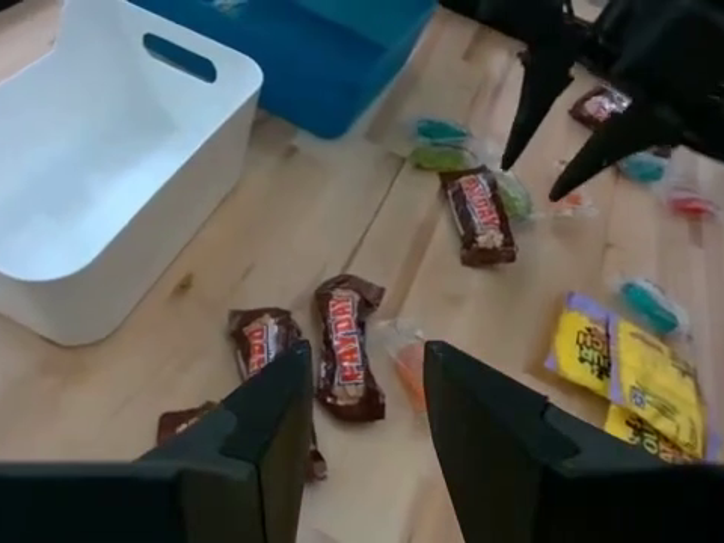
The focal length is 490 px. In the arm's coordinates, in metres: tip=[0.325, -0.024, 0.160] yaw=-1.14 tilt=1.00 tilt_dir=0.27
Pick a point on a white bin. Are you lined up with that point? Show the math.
White bin: at (44, 198)
Spot straight below the gripper: (267, 508)
Gap right in the picture ≈ -0.155 m
Gap up in the picture ≈ 0.173 m
Picture right, in the arm's axes = (cos(yaw), sin(yaw)) = (cos(-1.14), sin(-1.14)) = (0.418, -0.909)
Picture up, in the arm's axes = (-sin(yaw), cos(yaw)) = (0.909, 0.418)
Move = gap right × picture right + gap up × picture up = -0.155 × (0.418, -0.909) + 0.173 × (0.909, 0.418) = (0.092, 0.213) m
New position = tip + move = (0.325, -0.024) + (0.092, 0.213) = (0.417, 0.189) m
Length of the move = √(0.092² + 0.213²) = 0.232 m
Lined up (within 0.02 m)? 0.232 ≥ 0.02, so no
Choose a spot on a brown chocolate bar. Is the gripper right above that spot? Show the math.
Brown chocolate bar: at (349, 394)
Spot straight below the gripper: (267, 508)
Gap right in the picture ≈ 0.038 m
Gap up in the picture ≈ 0.055 m
Picture right, in the arm's axes = (cos(yaw), sin(yaw)) = (cos(-1.14), sin(-1.14)) = (0.418, -0.909)
Picture up, in the arm's axes = (-sin(yaw), cos(yaw)) = (0.909, 0.418)
Move = gap right × picture right + gap up × picture up = 0.038 × (0.418, -0.909) + 0.055 × (0.909, 0.418) = (0.066, -0.012) m
New position = tip + move = (0.325, -0.024) + (0.066, -0.012) = (0.391, -0.036) m
Length of the move = √(0.066² + (-0.012)²) = 0.067 m
Lined up (within 0.02 m)? 0.067 ≥ 0.02, so no
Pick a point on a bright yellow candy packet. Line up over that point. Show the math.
Bright yellow candy packet: at (655, 379)
Spot straight below the gripper: (267, 508)
Gap right in the picture ≈ 0.239 m
Gap up in the picture ≈ 0.079 m
Picture right, in the arm's axes = (cos(yaw), sin(yaw)) = (cos(-1.14), sin(-1.14)) = (0.418, -0.909)
Picture up, in the arm's axes = (-sin(yaw), cos(yaw)) = (0.909, 0.418)
Move = gap right × picture right + gap up × picture up = 0.239 × (0.418, -0.909) + 0.079 × (0.909, 0.418) = (0.172, -0.184) m
New position = tip + move = (0.325, -0.024) + (0.172, -0.184) = (0.497, -0.208) m
Length of the move = √(0.172² + (-0.184)²) = 0.252 m
Lined up before moving (within 0.02 m)? 0.252 ≥ 0.02, so no
